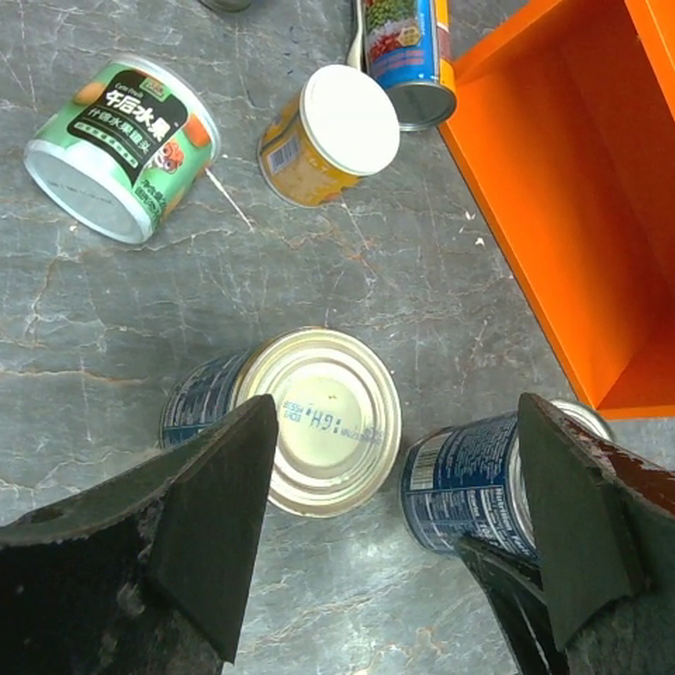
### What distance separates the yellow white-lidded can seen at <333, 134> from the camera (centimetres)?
31.6 centimetres

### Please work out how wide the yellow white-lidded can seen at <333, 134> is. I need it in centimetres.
6.0 centimetres

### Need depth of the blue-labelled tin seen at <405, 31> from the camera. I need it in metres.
0.388 metres

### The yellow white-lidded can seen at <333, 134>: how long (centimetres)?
9.4 centimetres

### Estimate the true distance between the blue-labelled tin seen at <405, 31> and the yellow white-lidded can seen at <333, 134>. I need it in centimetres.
13.1 centimetres

